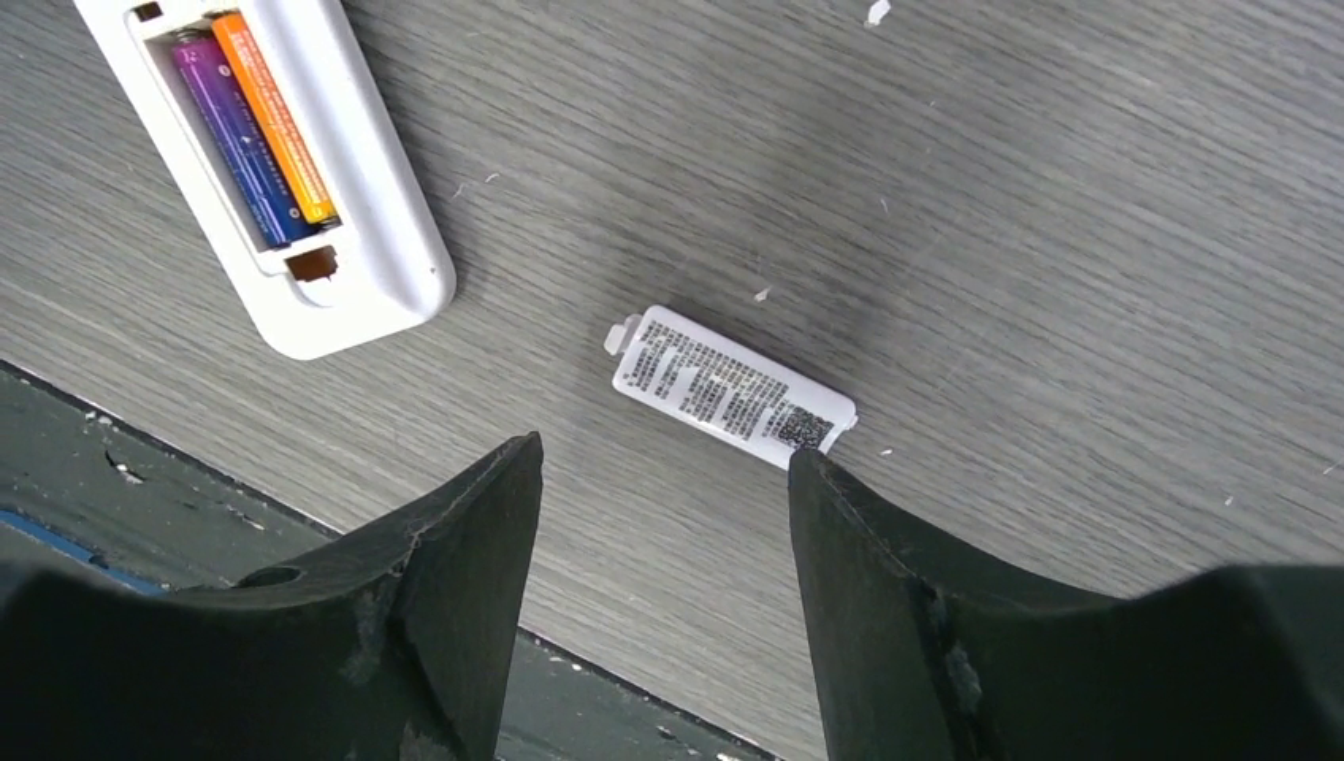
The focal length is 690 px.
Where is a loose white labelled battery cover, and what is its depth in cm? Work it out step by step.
Pixel: (731, 389)
Edges: (611, 333), (834, 444)
Size in the image = √((834 - 611)² + (444 - 333)²) = 249 px
True size ≈ 6.1 cm
Distance from the camera = focal length × true size / size in the image = 690 × 6.1 / 249 = 16.9 cm
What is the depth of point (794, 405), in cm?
16.6
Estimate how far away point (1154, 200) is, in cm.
13.7
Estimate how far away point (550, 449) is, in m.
0.187
